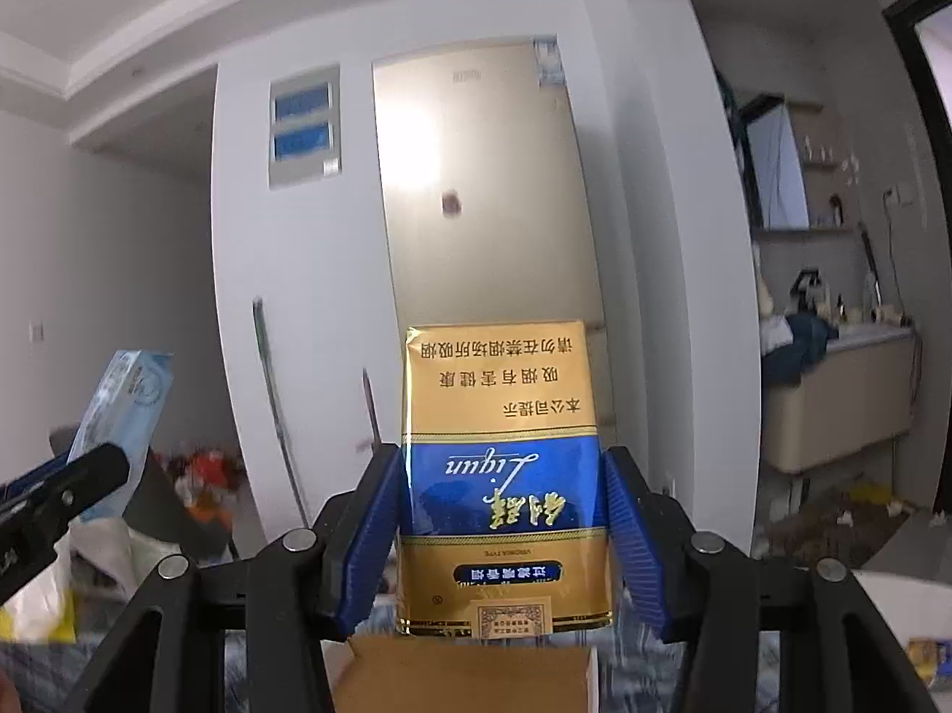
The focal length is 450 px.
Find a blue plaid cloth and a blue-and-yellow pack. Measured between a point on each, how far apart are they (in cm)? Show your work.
Blue plaid cloth: at (638, 669), depth ≈ 29.3 cm
Blue-and-yellow pack: at (505, 528), depth ≈ 10.0 cm
Difference across the image ≈ 26.6 cm
Depth difference = 29.3 - 10.0 = 19.3 cm
Distance = √(difference across the image² + depth difference²) = √(26.6² + 19.3²) = 32.9 cm
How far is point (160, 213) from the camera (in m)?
2.535
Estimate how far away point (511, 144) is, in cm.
107.0
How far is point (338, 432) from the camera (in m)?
1.654
